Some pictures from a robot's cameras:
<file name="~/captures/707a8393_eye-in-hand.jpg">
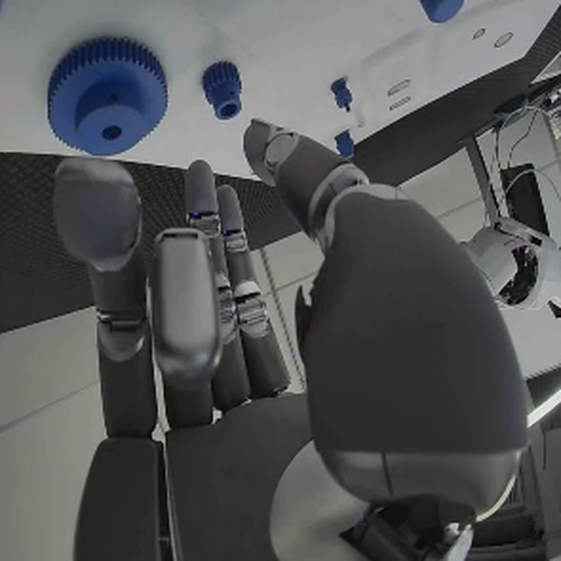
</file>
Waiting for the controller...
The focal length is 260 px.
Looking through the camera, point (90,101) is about 85 mm away.
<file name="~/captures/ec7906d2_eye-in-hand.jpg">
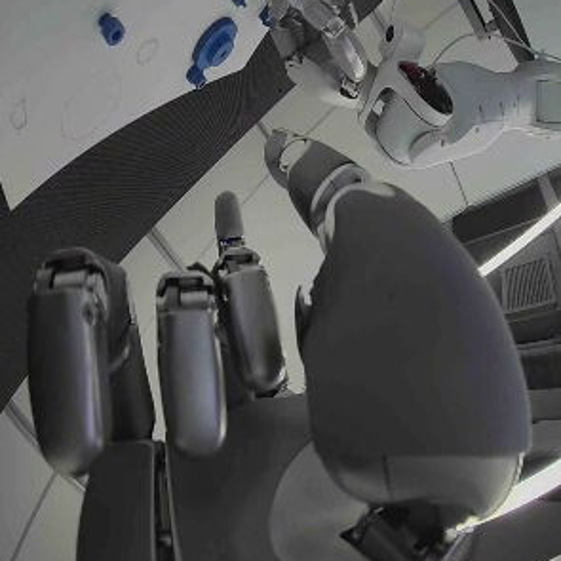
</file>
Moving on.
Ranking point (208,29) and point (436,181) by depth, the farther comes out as point (436,181).
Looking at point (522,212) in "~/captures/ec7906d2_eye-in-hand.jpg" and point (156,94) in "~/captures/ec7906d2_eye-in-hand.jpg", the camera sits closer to point (156,94) in "~/captures/ec7906d2_eye-in-hand.jpg".
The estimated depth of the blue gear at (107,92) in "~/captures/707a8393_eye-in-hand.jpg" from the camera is 87 mm.
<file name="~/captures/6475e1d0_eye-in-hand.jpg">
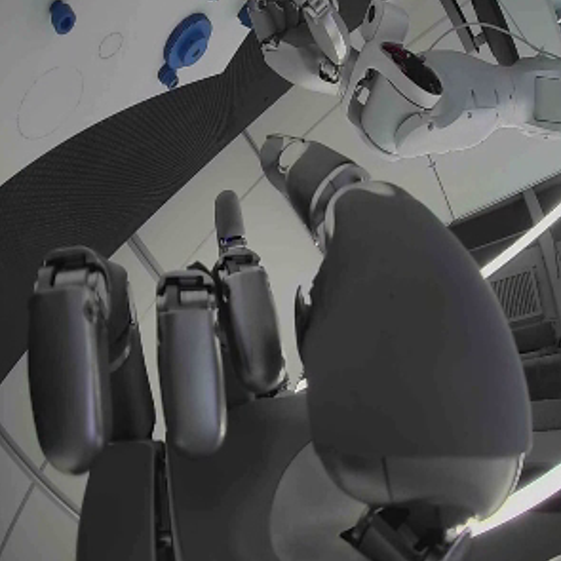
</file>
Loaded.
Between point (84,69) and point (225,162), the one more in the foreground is point (84,69).
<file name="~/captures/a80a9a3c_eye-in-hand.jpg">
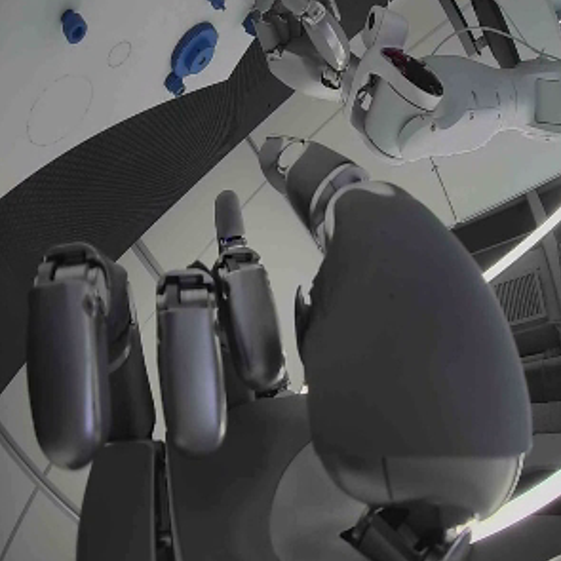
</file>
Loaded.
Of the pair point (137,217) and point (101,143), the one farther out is point (137,217).
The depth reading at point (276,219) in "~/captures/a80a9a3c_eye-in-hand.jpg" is 1455 mm.
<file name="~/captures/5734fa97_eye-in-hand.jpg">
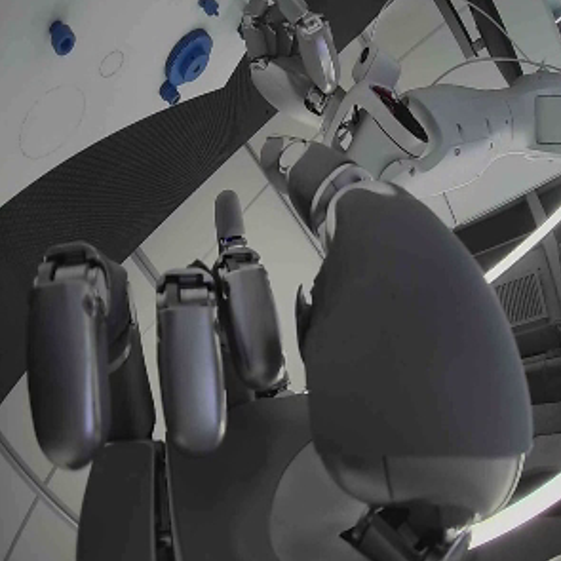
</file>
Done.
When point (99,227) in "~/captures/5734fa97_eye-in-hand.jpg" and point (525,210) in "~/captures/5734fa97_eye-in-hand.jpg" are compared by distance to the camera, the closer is point (99,227) in "~/captures/5734fa97_eye-in-hand.jpg".
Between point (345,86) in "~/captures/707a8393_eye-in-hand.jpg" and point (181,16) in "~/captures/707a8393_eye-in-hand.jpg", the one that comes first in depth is point (181,16) in "~/captures/707a8393_eye-in-hand.jpg".
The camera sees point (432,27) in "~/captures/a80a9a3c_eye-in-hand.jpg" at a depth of 941 mm.
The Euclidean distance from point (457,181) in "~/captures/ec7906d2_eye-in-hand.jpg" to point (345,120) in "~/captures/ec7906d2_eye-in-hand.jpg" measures 789 mm.
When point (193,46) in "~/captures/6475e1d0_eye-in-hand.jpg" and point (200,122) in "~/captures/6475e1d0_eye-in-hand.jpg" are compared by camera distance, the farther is point (200,122) in "~/captures/6475e1d0_eye-in-hand.jpg".
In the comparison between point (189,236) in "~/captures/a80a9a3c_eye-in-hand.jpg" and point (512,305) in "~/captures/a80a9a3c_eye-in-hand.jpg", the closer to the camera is point (189,236) in "~/captures/a80a9a3c_eye-in-hand.jpg".
